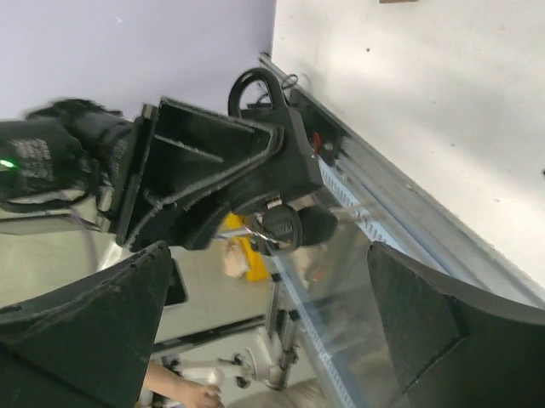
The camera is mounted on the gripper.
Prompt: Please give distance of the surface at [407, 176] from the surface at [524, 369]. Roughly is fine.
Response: 37 centimeters

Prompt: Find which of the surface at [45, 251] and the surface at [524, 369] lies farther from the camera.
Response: The surface at [45, 251]

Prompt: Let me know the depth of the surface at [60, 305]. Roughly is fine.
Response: 7 centimeters

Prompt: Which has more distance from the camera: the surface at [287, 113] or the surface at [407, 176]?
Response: The surface at [407, 176]

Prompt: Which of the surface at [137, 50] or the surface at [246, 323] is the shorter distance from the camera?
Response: The surface at [137, 50]

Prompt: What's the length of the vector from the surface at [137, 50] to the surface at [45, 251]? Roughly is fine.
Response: 298 centimeters

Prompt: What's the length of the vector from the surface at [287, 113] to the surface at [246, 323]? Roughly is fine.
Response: 268 centimeters

